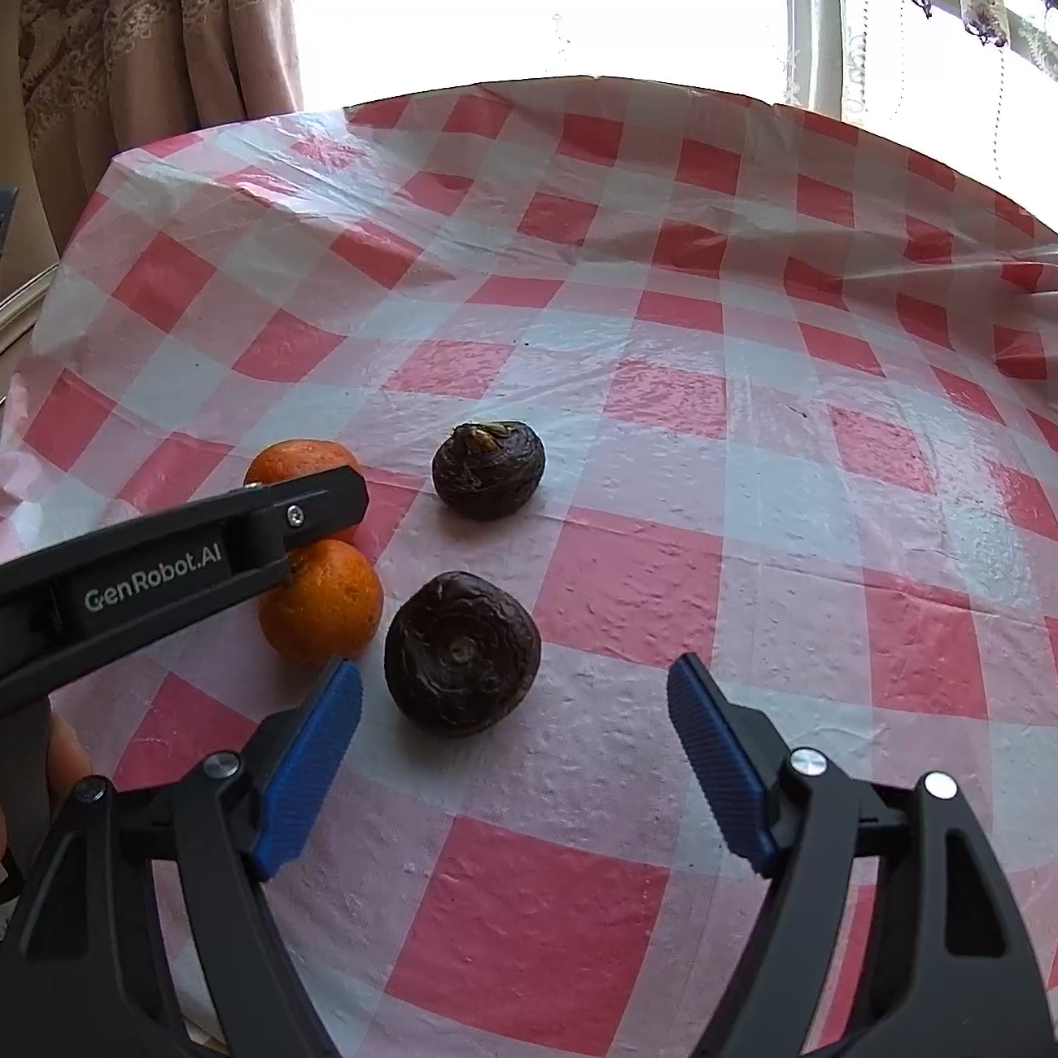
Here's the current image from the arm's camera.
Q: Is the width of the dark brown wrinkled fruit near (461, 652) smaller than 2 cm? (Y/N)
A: N.
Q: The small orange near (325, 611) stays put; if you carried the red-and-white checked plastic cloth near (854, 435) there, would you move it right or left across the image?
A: Left.
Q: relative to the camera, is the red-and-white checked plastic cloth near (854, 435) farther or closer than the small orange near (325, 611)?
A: Farther.
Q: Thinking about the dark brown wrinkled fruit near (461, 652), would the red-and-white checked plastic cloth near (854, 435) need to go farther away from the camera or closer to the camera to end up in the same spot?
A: Closer.
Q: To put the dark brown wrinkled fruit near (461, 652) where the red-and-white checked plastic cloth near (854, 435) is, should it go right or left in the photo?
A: Right.
